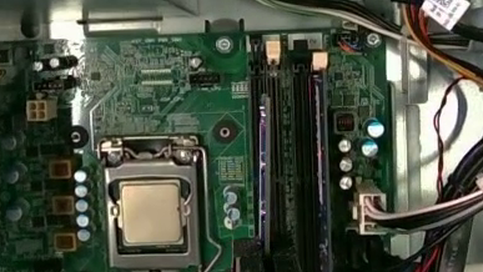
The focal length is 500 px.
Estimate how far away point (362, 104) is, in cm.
24.1
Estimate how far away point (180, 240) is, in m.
0.242
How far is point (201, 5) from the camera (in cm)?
25.4
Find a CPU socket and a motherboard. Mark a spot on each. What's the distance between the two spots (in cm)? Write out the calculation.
CPU socket: pixel (151, 171), depth ≈ 24.1 cm
Motherboard: pixel (95, 171), depth ≈ 24.6 cm
Offset across the image ≈ 2.9 cm
Depth offset = 24.6 − 24.1 = 0.5 cm
Distance = √(offset across the image² + depth offset²) = √(2.9² + 0.5²) = 2.9 cm
